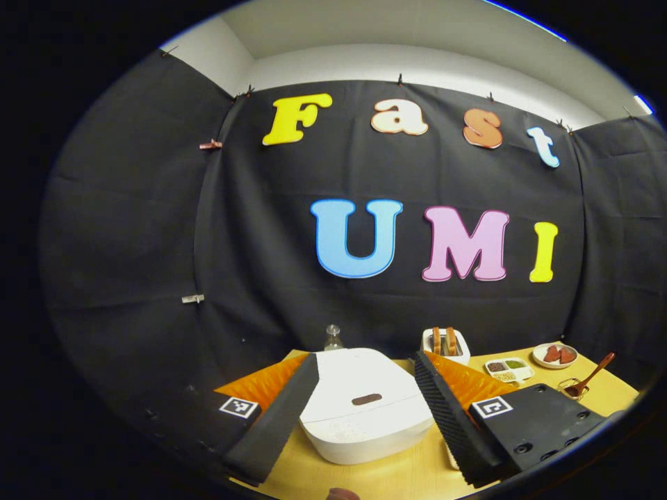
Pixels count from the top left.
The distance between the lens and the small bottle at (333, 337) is 25.1 in.
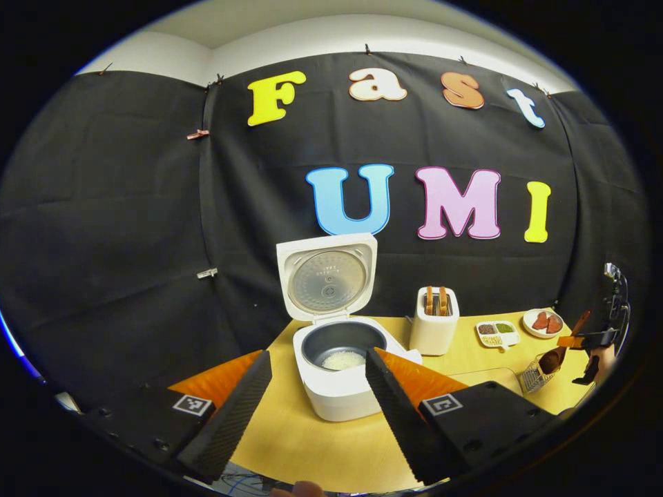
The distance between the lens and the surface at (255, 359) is 4.7 in.
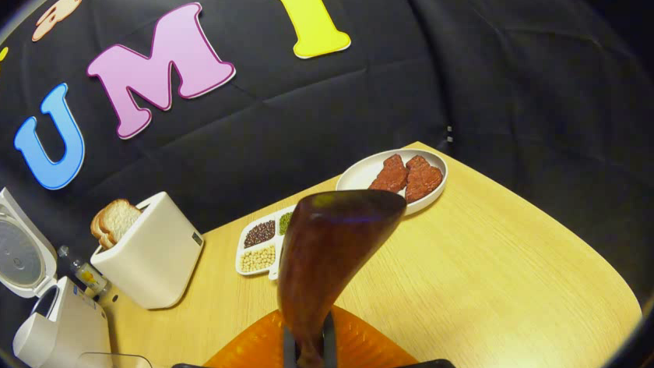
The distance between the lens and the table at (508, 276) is 8.1 in.
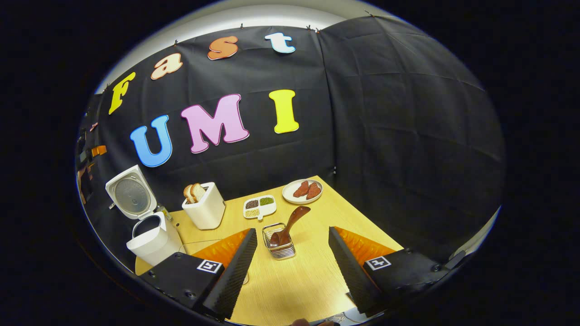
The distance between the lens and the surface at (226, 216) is 24.6 in.
